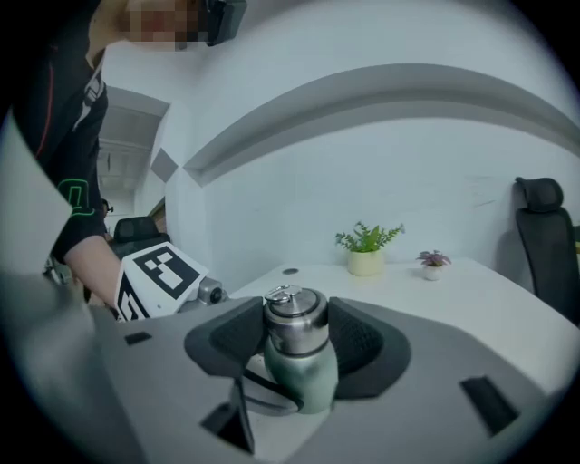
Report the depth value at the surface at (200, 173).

0.940 m

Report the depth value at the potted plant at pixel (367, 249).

0.419 m

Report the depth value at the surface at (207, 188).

0.908 m

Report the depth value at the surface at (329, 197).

0.543 m

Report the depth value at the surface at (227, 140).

0.670 m

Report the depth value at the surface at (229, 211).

0.814 m

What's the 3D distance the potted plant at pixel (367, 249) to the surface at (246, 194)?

0.665 m

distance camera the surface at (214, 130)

0.604 m

